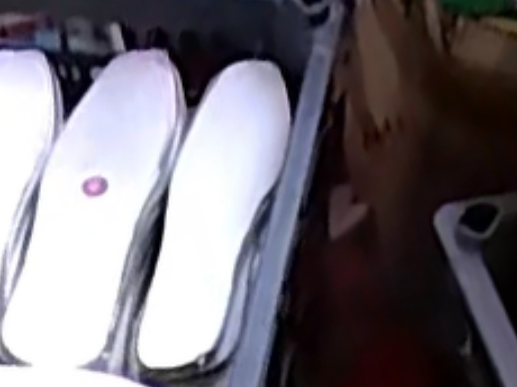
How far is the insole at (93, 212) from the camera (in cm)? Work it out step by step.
Endpoints: (137, 51), (57, 366)
True span ≈ 18.0 cm
Span in the image = sqrt((137 - 57)^2 + (366 - 51)^2) = 325 px
Focal length ≈ 1290 px
Distance from the camera = focal length * true span / span in the image = 1290 * 18.0 / 325 = 71.4 cm
